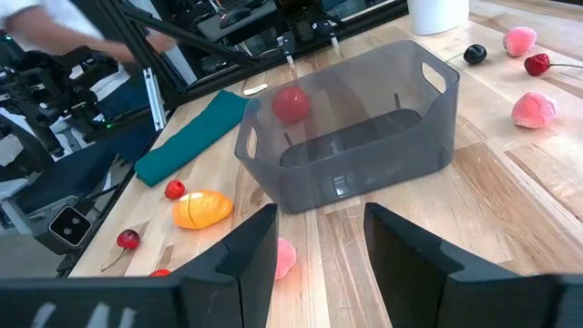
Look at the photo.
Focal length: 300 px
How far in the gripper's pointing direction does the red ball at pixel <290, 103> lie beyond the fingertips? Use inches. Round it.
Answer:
11 in
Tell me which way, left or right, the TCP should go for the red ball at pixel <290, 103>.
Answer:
left
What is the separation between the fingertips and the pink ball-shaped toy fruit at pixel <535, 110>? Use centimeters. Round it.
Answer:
26 cm
